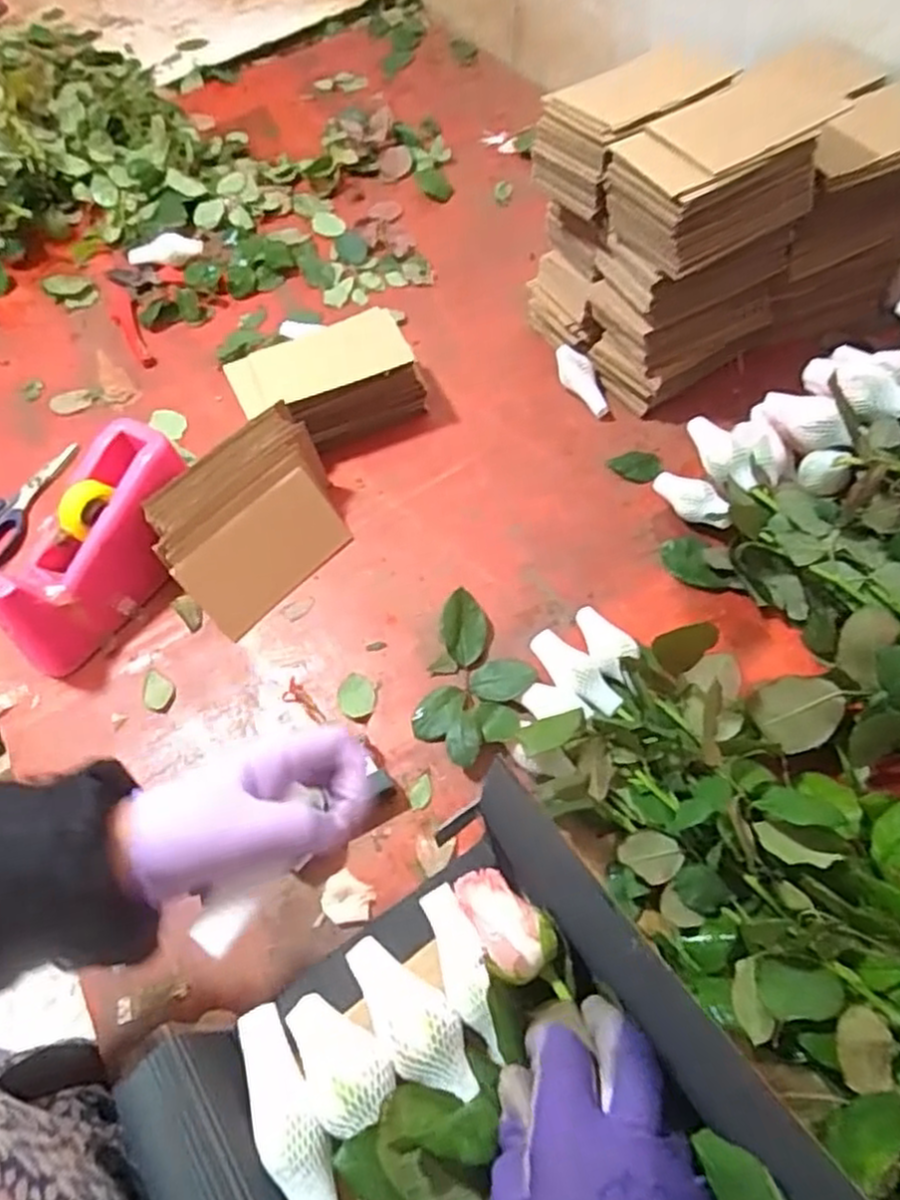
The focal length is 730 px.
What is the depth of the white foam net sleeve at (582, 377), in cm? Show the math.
Edge pixels: (567, 344), (596, 418)
True size ~ 7.8 cm
Apparent size = sqrt((596 - 567)**2 + (418 - 344)**2) = 79 px
Depth = focal length * true size / apparent size = 730 * 7.8 / 79 = 72.1 cm
